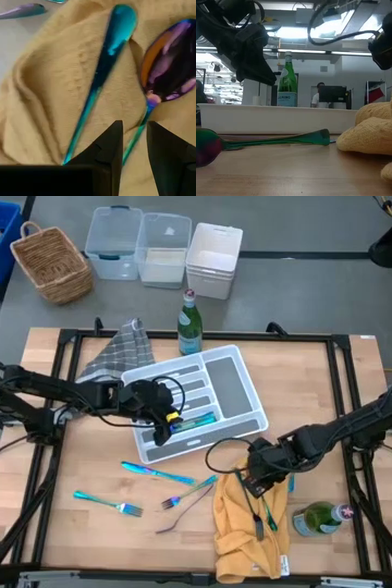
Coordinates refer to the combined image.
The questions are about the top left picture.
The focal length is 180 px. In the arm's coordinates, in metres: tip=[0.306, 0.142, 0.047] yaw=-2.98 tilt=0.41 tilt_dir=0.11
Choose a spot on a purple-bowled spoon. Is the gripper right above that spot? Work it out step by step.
Purple-bowled spoon: at (175, 60)
Going straight down, the gripper lands at: (152, 107)
Error right in the picture: about 0.014 m
Error up in the picture: about 0.038 m
Picture right, in the arm's axes = (cos(yaw), sin(yaw)) = (cos(-2.98), sin(-2.98)) = (-0.987, -0.161)
Picture up, in the arm's axes = (-sin(yaw), cos(yaw)) = (0.161, -0.987)
Move = error right * picture right + error up * picture up = 0.014 * (-0.987, -0.161) + 0.038 * (0.161, -0.987) = (-0.008, -0.040) m
Goal = tip + move = (0.306, 0.142) + (-0.008, -0.040) = (0.298, 0.102) m
Length of the move = sqrt((-0.008)^2 + (-0.040)^2) = 0.041 m
Lined up (within 0.02 m)? 0.041 >= 0.02, so no
